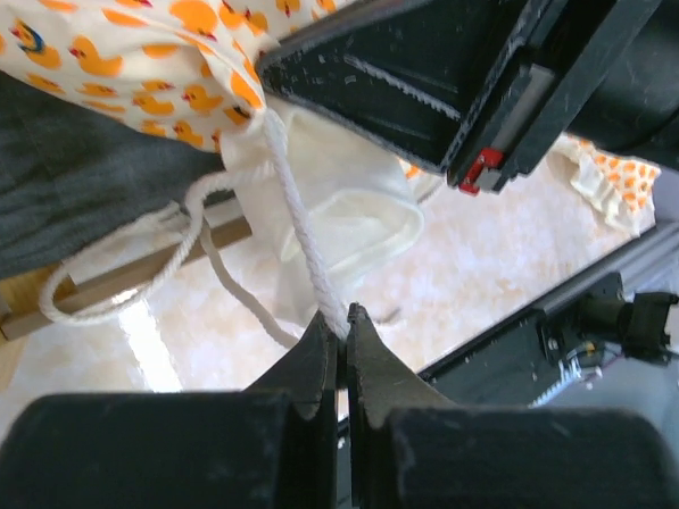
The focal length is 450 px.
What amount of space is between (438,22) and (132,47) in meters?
0.100

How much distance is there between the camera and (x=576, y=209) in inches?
24.67

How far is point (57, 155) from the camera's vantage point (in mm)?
252

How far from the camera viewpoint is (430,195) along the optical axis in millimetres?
481

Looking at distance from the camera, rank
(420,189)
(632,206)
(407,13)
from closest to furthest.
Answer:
(407,13) < (420,189) < (632,206)

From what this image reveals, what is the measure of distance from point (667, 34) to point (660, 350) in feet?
1.633

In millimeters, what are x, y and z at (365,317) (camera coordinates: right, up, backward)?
(8, -18, -129)

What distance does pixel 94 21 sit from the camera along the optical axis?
138 millimetres

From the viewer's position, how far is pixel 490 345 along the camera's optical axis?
1.797 feet

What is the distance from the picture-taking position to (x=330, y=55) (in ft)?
0.514

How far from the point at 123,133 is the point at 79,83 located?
0.389 feet

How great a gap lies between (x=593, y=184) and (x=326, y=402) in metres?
0.653

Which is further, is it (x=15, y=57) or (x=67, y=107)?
(x=67, y=107)

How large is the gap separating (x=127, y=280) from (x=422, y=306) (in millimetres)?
324

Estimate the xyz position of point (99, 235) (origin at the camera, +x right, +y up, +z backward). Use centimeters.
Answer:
(-14.3, 1.1, -26.3)

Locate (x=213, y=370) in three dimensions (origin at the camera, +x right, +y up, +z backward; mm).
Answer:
(-108, -100, -379)

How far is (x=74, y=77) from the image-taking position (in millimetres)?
156

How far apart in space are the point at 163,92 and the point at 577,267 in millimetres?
627

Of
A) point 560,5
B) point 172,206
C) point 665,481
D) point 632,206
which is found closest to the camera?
point 665,481

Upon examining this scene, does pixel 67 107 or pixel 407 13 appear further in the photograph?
pixel 67 107

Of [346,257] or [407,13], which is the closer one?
[407,13]

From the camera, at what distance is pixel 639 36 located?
0.415ft

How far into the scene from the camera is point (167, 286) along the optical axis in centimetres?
35.6
